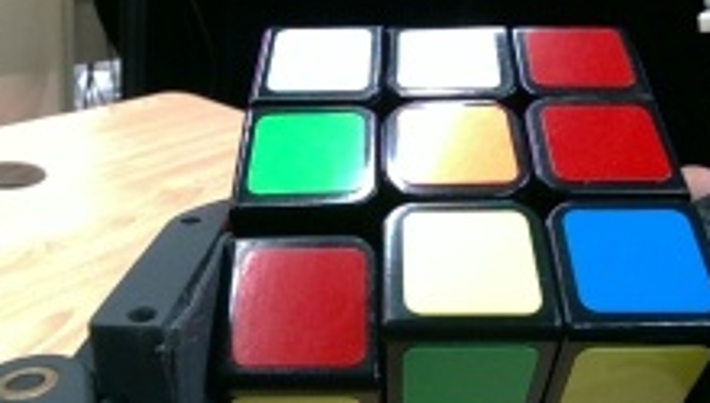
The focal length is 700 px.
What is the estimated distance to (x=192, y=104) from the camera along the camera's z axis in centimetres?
67.9

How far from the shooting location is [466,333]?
0.080m

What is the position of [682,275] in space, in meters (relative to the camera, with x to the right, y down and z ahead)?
(0.039, 0.009, 0.082)

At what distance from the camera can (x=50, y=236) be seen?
0.414 meters

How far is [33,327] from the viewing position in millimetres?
333

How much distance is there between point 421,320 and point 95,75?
205.4 cm

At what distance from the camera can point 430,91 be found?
106mm

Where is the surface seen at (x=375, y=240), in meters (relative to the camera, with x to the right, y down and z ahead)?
(0.003, 0.005, 0.095)

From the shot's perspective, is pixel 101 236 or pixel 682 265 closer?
pixel 682 265

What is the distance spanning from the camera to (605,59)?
112 millimetres

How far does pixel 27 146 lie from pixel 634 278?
1.746 ft

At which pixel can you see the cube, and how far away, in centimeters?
(453, 288), 8.3 centimeters

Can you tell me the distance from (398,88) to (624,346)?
0.050 m

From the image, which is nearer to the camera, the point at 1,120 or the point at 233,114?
the point at 233,114

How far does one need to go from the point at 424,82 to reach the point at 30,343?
281 millimetres

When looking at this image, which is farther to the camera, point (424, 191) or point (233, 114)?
point (233, 114)

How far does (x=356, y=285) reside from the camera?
88mm

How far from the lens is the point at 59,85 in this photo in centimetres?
187.7
